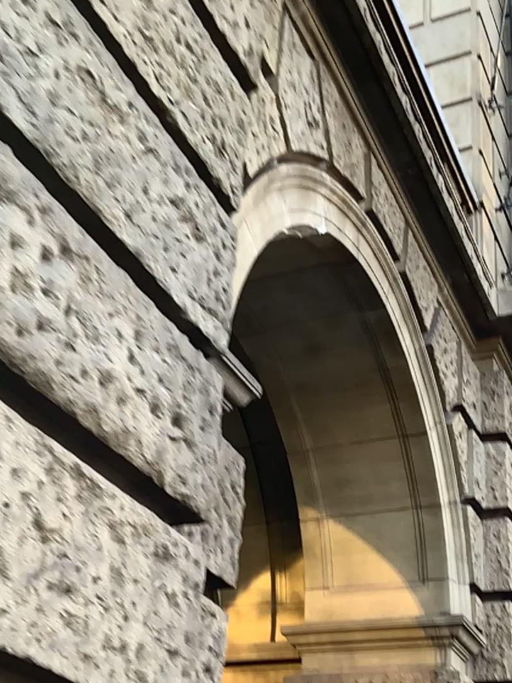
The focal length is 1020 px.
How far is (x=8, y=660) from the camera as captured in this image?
1878 mm

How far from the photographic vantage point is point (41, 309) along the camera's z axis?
2067 mm

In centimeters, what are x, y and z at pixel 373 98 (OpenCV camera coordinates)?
(56, -116, 502)

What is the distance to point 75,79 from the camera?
239 cm

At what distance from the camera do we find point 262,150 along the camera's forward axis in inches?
150

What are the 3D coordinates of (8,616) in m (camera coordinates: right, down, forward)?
(-0.45, 0.50, 1.83)

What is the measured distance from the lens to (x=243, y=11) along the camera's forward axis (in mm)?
3517

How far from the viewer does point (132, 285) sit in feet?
8.07

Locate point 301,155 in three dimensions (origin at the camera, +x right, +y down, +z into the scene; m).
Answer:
(0.19, -0.77, 4.32)

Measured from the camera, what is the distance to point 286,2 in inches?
174

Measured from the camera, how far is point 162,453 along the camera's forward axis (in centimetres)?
243

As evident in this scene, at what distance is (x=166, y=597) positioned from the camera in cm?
239
